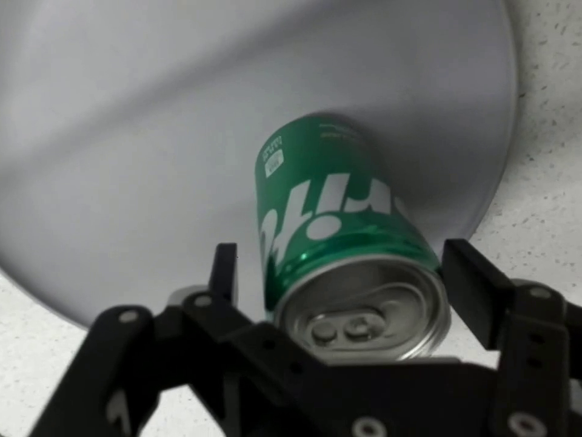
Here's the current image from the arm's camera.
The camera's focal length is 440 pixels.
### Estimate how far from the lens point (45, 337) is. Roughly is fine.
about 28 centimeters

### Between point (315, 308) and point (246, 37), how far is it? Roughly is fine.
about 12 centimeters

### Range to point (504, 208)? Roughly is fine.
about 25 centimeters

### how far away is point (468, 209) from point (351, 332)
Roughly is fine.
about 12 centimeters

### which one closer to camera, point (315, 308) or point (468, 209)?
point (315, 308)

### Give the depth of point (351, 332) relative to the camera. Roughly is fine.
about 15 centimeters

